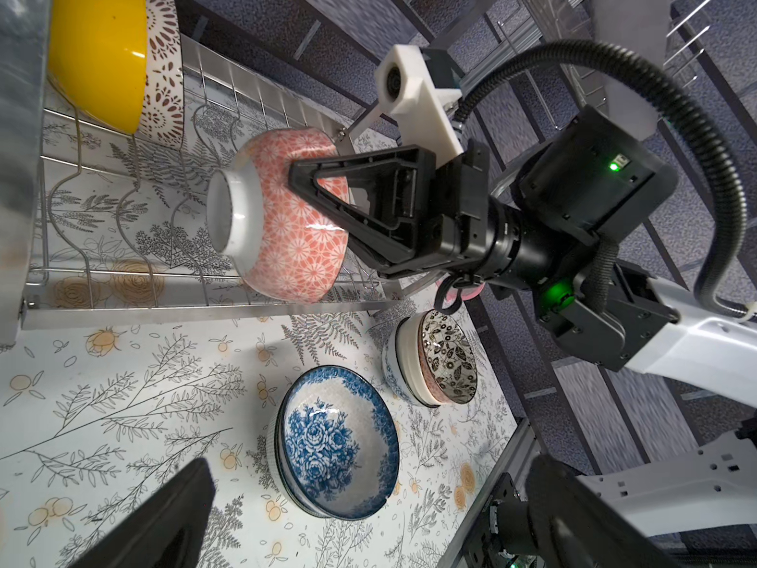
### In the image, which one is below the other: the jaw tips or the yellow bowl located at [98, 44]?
The jaw tips

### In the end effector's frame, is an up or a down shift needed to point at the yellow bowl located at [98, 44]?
Up

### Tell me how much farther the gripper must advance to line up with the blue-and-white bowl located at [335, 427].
168 mm

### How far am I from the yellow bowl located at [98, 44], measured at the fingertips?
293 mm

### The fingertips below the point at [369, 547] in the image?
No

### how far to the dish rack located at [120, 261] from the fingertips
284 mm

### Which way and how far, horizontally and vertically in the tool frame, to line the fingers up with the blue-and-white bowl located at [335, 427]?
Left 32 mm / down 176 mm

